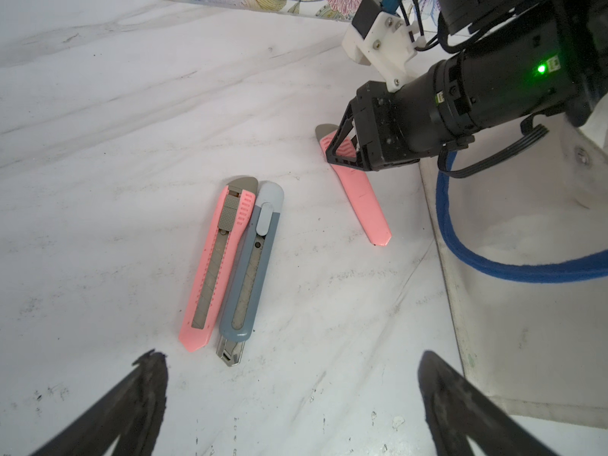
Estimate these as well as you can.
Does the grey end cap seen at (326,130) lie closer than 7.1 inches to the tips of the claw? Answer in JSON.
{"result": false}
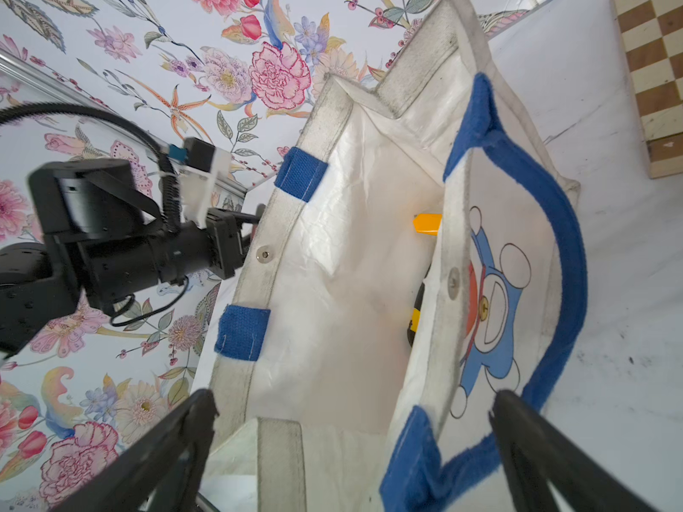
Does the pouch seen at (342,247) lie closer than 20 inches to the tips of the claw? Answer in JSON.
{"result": true}
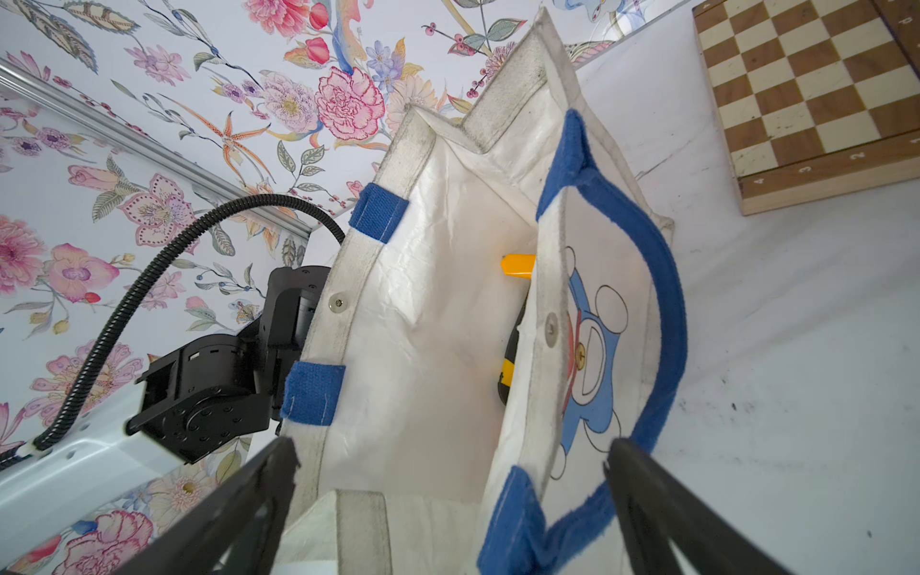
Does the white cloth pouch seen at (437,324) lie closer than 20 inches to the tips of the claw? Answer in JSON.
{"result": true}
